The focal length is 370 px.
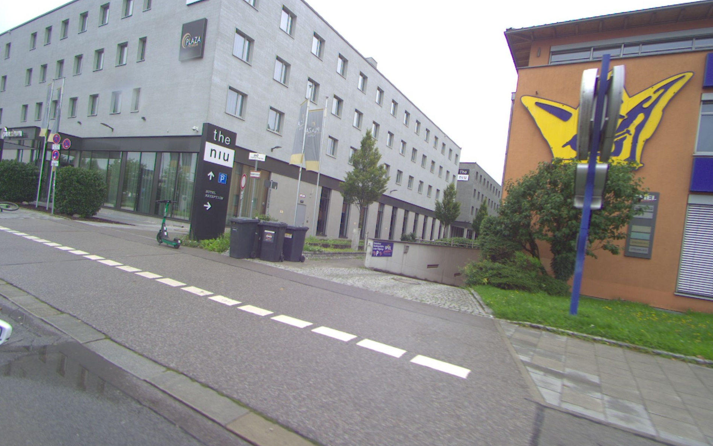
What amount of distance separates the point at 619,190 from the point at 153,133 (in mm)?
23276

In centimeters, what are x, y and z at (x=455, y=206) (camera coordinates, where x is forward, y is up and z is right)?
(3386, 146, 907)

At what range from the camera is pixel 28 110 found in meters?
32.6

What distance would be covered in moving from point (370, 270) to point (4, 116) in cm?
4353

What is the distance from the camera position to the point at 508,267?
10.8 meters

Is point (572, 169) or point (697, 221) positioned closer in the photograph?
point (572, 169)

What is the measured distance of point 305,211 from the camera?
89.9ft

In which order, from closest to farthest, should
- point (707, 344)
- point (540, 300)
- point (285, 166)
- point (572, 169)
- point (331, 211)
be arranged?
point (707, 344)
point (540, 300)
point (572, 169)
point (285, 166)
point (331, 211)

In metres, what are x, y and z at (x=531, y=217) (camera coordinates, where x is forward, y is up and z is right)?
(11.32, 0.16, 5.38)

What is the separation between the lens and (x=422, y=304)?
678 centimetres

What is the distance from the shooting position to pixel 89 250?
8680 millimetres

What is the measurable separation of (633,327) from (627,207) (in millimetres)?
5542

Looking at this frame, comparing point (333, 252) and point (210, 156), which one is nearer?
point (210, 156)

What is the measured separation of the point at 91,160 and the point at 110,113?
3.77 metres

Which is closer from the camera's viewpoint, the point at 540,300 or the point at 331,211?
the point at 540,300

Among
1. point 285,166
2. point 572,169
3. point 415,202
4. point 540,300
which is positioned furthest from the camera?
point 415,202

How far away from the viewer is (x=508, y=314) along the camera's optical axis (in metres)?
6.45

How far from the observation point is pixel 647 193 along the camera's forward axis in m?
9.93

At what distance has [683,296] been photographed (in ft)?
37.3

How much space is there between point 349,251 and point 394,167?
24.5m

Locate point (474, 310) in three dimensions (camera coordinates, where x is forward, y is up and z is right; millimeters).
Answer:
(6790, -1561, 2193)

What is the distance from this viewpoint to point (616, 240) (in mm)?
12379

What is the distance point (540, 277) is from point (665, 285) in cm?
413
